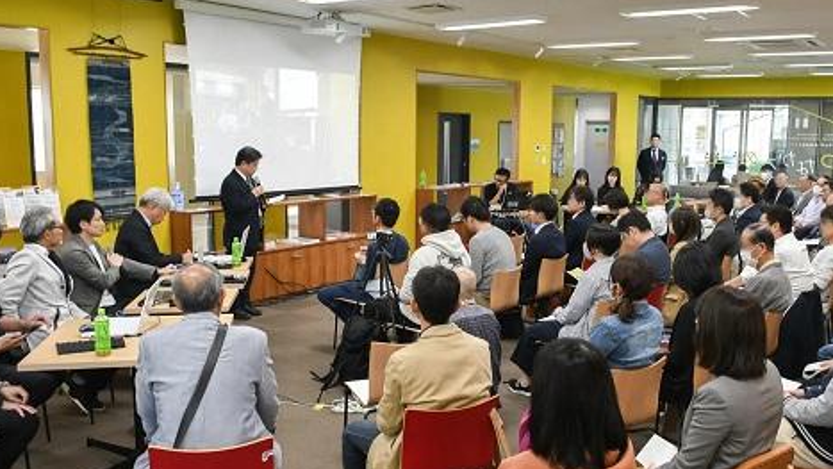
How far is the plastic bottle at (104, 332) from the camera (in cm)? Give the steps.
Opposite edges: (101, 308), (103, 356)
Actual size ≈ 21.3 cm
Size in pixels = √((103 - 101)² + (356 - 308)²) = 48 px
Focal length ≈ 820 px
Distance = focal length × actual size / size in pixels = 820 × 21.3 / 48 = 363.9 cm
